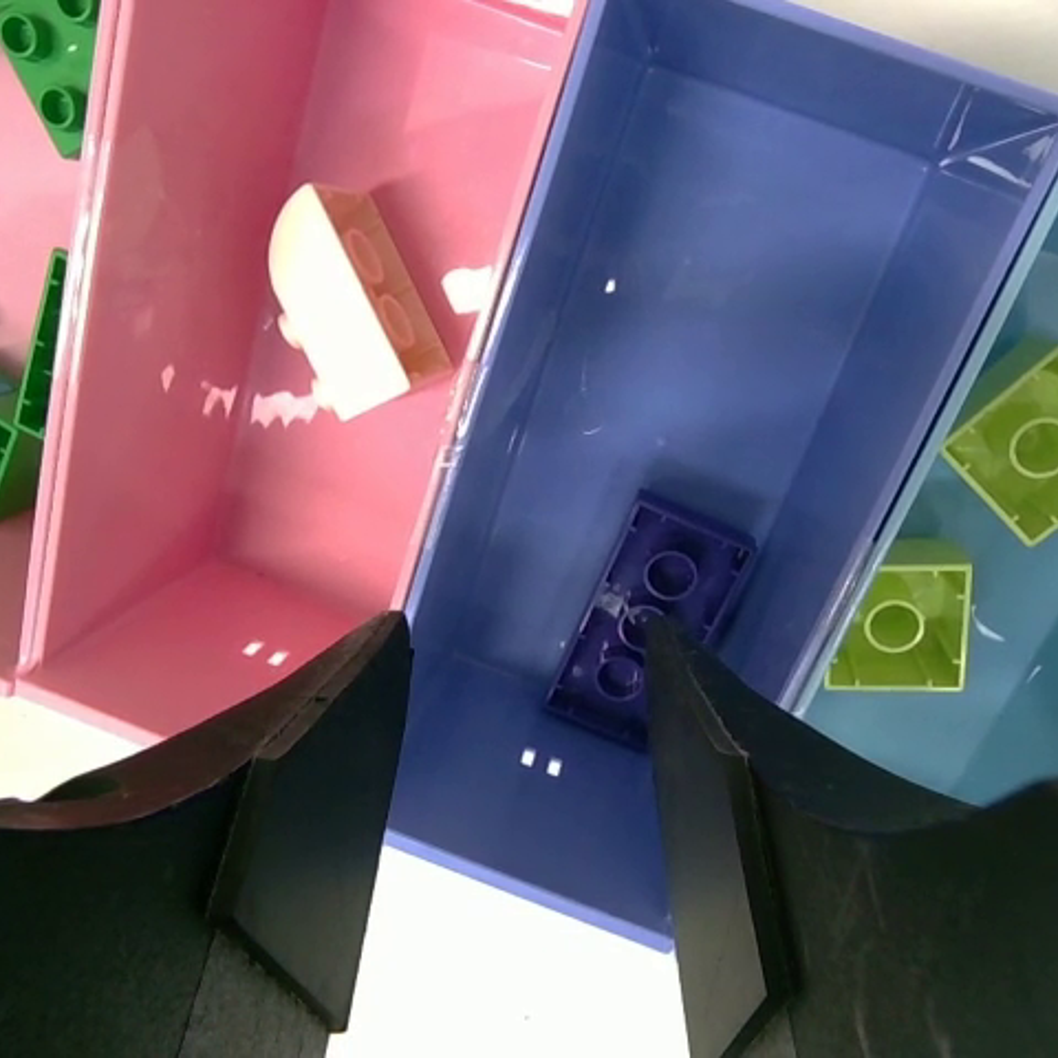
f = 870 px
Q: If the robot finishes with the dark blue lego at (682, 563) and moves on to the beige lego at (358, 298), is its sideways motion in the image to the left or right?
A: left
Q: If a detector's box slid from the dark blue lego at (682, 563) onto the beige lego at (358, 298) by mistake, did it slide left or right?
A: left
